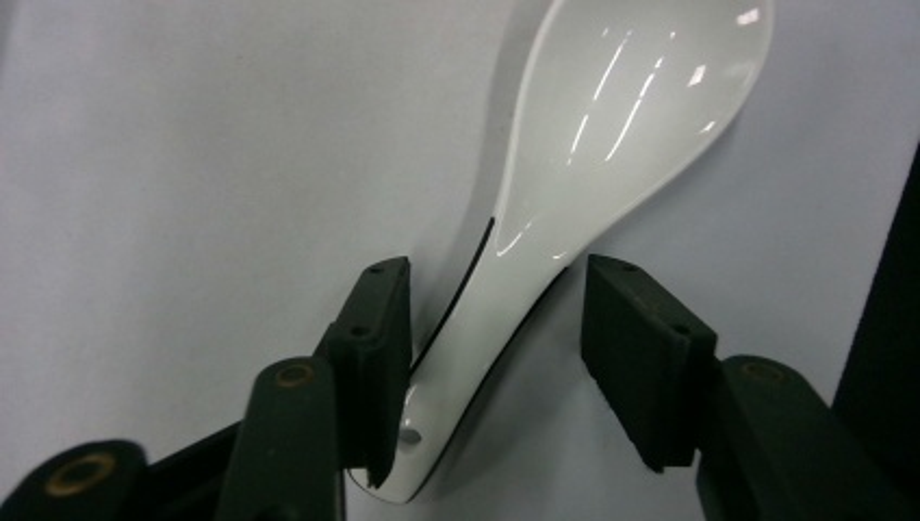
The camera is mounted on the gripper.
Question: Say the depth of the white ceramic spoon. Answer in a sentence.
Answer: I'd say 99 mm.

